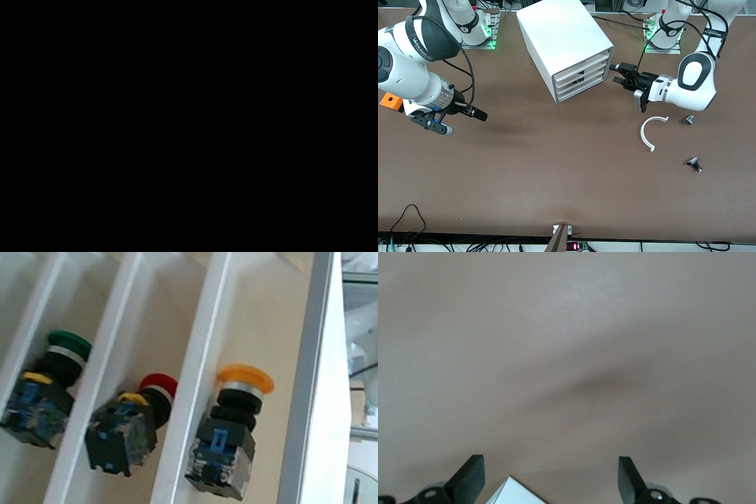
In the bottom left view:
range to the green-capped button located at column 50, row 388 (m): 0.319
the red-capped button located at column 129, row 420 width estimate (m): 0.040
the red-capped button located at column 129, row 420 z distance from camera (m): 0.293
